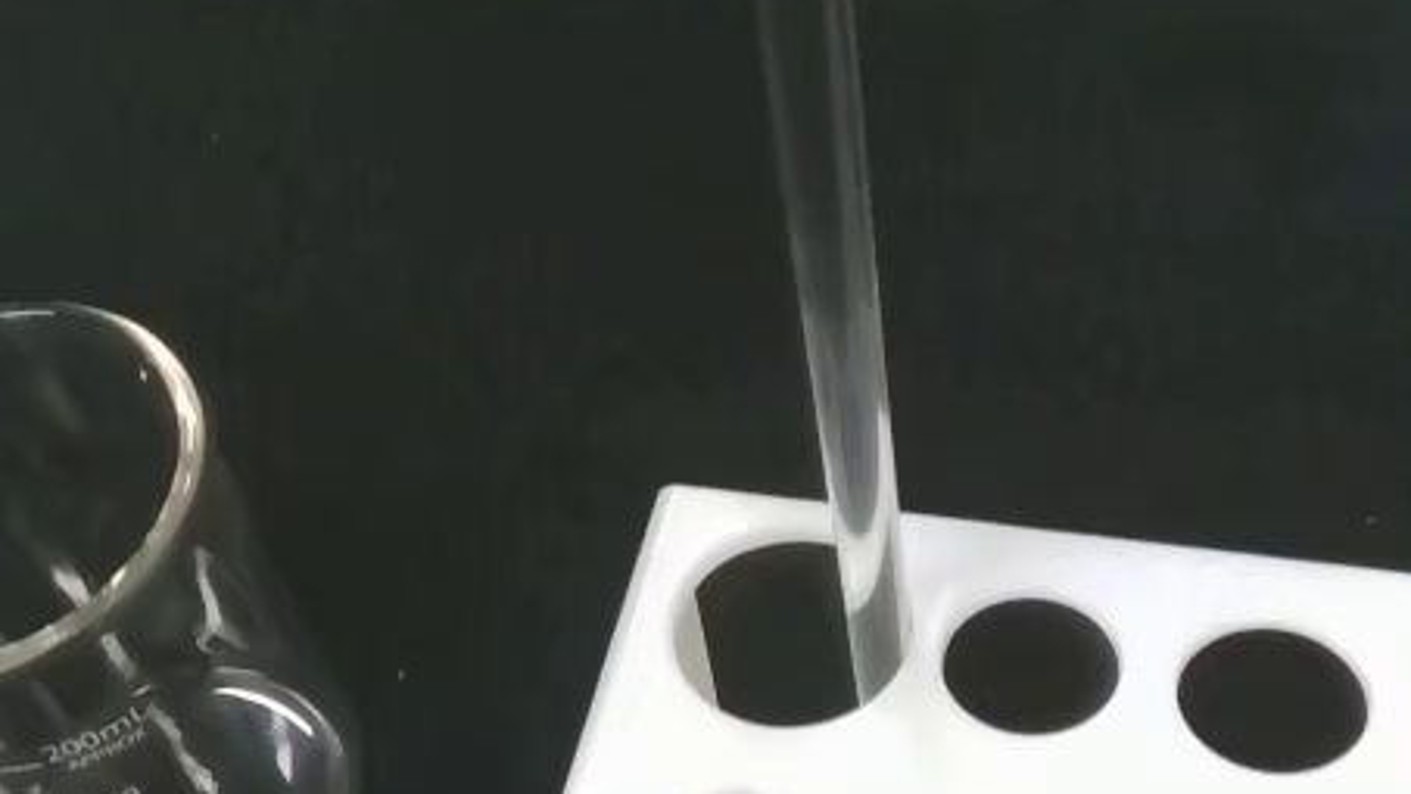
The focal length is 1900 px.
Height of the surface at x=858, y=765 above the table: 9 cm.
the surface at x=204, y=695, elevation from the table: 6 cm.
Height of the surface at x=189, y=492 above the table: 10 cm.
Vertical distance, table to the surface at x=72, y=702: 8 cm.
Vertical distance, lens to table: 30 cm.
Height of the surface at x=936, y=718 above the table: 9 cm.
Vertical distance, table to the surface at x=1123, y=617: 9 cm.
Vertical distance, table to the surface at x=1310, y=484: 0 cm.
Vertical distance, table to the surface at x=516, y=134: 0 cm.
